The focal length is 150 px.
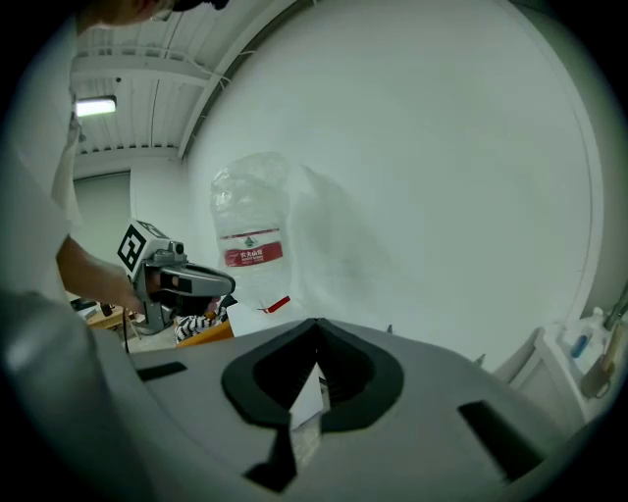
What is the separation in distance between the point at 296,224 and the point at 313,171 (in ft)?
0.81

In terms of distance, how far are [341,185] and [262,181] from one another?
28.0cm

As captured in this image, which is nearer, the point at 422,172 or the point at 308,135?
the point at 422,172

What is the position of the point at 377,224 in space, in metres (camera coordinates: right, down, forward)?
(0.209, -0.078, 0.476)

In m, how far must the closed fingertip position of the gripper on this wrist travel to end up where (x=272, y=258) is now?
0.39

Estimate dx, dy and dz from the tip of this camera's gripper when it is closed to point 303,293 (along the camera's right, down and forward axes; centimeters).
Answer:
(-5.4, 19.4, 65.6)

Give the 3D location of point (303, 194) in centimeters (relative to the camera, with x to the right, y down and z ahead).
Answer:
(-5.1, -23.0, 62.9)

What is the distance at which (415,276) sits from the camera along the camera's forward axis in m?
0.43

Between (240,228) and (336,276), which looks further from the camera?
(336,276)

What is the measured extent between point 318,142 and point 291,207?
308mm

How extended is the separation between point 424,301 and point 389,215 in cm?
32.1

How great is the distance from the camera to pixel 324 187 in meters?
0.56

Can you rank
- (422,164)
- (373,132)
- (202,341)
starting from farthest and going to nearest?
(202,341), (373,132), (422,164)

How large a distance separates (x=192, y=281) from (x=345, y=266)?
50.8cm

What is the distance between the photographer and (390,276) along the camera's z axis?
485mm

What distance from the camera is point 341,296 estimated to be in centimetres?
62.4

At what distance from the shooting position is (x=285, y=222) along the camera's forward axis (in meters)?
0.52

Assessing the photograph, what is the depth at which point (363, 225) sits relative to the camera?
505 millimetres

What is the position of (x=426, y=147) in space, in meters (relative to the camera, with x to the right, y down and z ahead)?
(0.329, -0.296, 0.330)

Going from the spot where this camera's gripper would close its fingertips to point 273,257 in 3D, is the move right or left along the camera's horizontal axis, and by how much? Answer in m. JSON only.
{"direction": "left", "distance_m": 0.131}

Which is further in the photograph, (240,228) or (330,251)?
(330,251)

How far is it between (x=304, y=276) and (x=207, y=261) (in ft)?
6.13

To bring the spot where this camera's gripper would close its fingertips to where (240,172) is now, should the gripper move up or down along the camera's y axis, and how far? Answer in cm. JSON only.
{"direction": "up", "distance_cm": 28.4}

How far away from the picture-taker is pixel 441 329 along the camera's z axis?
0.40 m

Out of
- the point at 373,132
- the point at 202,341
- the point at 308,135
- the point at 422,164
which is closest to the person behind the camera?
the point at 422,164

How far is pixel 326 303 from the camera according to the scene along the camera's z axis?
685 mm

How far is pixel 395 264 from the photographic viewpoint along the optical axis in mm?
466
